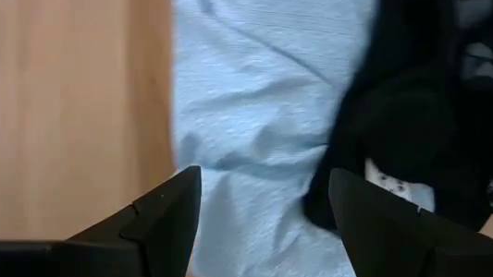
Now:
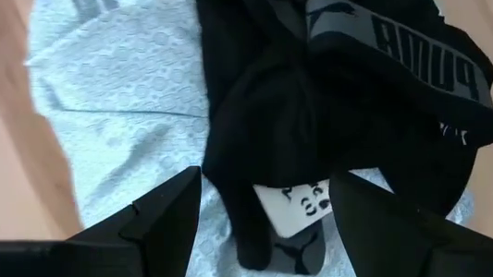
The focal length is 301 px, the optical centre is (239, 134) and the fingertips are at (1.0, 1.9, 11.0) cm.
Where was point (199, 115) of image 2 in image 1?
[336, 86]
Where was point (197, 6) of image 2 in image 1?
out of view
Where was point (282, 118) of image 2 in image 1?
[415, 123]
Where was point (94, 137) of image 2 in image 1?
[231, 56]
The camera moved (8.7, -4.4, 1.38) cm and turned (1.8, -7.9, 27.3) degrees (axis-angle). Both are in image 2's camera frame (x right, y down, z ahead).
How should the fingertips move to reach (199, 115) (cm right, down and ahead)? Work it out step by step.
Same point in image 1: (336, 86)
Lens distortion: small
Corrected for the turn = (336, 86) rotated by (-1.8, 7.9, -27.3) degrees = (349, 43)
Parallax in x = 349 - 199 = 150 px
Pixels from centre = 349 - 239 = 110 px
Depth = (focal length * move right - pixels from centre * move ahead) / parallax = (301 * 8.7 - 110 * 1.38) / 150 = (2618.7 - 151.8) / 150 = 2466.9 / 150 = 16.4 cm
Right of the camera = (x - centre x) * depth / focal length = (199 - 239) * 16.4 / 301 = -2.2 cm
Down from the camera = (y - centre y) * depth / focal length = (115 - 134) * 16.4 / 301 = -1.0 cm
Offset = (right, down, depth) - fingertips = (-2.2, -1.0, 16.4) - (1.0, 1.9, 11.0) = (-3.2, -2.9, 5.4) cm
Between the fingers? no
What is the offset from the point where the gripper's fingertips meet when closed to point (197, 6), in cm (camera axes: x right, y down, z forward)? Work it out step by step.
Same point in image 1: out of view, so can't triangulate
Estimated depth ~ 15.9 cm
Right of the camera ~ -2.3 cm
Down from the camera ~ -6.9 cm
Offset = (right, down, depth) - fingertips = (-2.3, -6.9, 15.9) - (1.0, 1.9, 11.0) = (-3.3, -8.8, 4.9) cm
Between the fingers? no
